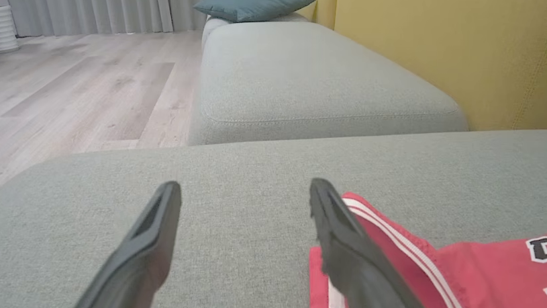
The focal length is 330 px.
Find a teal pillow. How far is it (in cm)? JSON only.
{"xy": [260, 1], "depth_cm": 159.7}
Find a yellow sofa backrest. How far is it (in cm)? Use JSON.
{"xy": [516, 8], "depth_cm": 57.3}
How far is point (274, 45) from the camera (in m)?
1.030
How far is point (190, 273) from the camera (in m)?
0.251
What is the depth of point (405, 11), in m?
0.932
